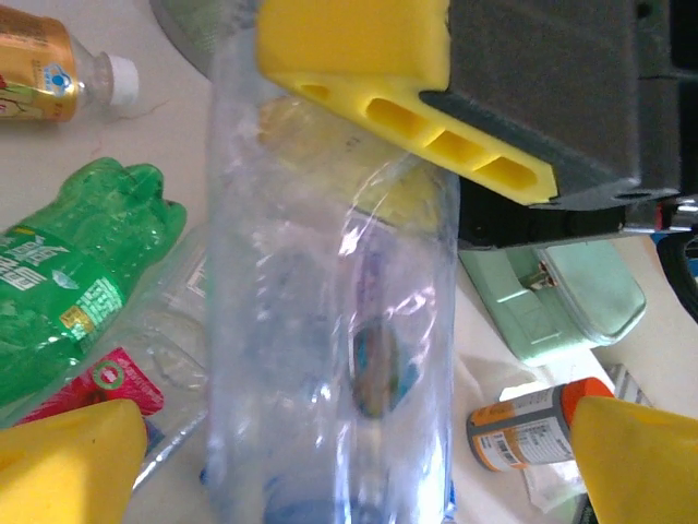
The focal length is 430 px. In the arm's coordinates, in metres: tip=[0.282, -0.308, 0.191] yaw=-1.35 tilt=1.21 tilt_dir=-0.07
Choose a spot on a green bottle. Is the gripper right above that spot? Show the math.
Green bottle: at (76, 257)
Spot straight below the gripper: (142, 514)
Offset right in the image ≈ -0.068 m
Offset up in the image ≈ 0.084 m
Image right, in the arm's axes = (cos(yaw), sin(yaw)) = (cos(-1.35), sin(-1.35)) = (0.219, -0.976)
Image up, in the arm's axes = (-sin(yaw), cos(yaw)) = (0.976, 0.219)
Move = offset right × image right + offset up × image up = -0.068 × (0.219, -0.976) + 0.084 × (0.976, 0.219) = (0.067, 0.085) m
Target = tip + move = (0.282, -0.308) + (0.067, 0.085) = (0.349, -0.223) m
Distance to move = √(0.067² + 0.085²) = 0.108 m
Lined up (within 0.02 m)? 0.108 ≥ 0.02, so no
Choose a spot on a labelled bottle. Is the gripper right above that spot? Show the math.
Labelled bottle: at (51, 76)
Spot straight below the gripper: (142, 514)
Offset right in the image ≈ -0.119 m
Offset up in the image ≈ 0.194 m
Image right, in the arm's axes = (cos(yaw), sin(yaw)) = (cos(-1.35), sin(-1.35)) = (0.219, -0.976)
Image up, in the arm's axes = (-sin(yaw), cos(yaw)) = (0.976, 0.219)
Move = offset right × image right + offset up × image up = -0.119 × (0.219, -0.976) + 0.194 × (0.976, 0.219) = (0.163, 0.159) m
Target = tip + move = (0.282, -0.308) + (0.163, 0.159) = (0.445, -0.149) m
Distance to move = √(0.163² + 0.159²) = 0.228 m
Lined up (within 0.02 m)? 0.228 ≥ 0.02, so no
